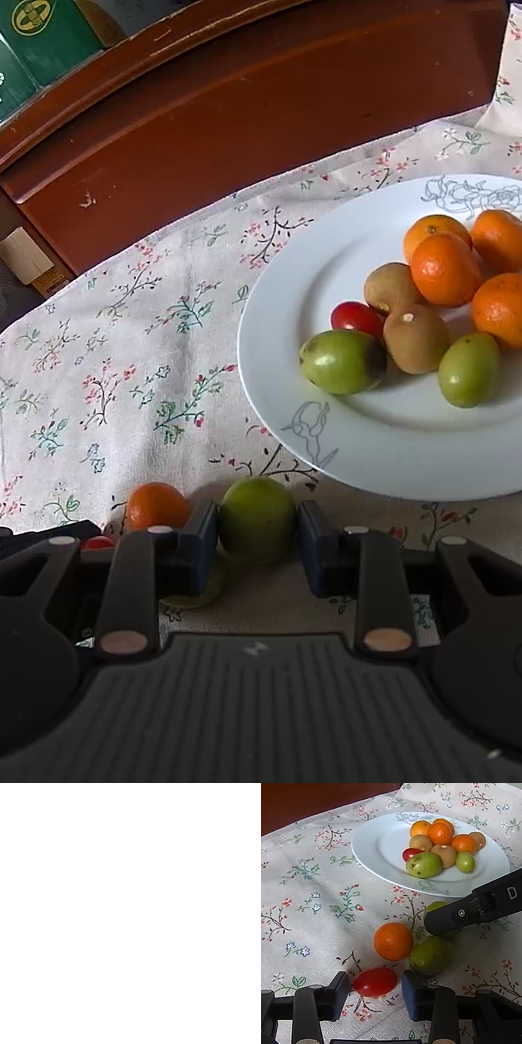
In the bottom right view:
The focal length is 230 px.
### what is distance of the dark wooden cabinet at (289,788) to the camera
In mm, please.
280

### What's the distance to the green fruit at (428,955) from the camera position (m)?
0.161

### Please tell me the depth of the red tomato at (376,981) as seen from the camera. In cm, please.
15.4

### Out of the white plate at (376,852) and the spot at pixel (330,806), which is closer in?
white plate at (376,852)

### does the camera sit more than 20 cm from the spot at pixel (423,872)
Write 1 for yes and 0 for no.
1

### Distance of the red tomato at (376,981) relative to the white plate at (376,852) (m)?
0.172

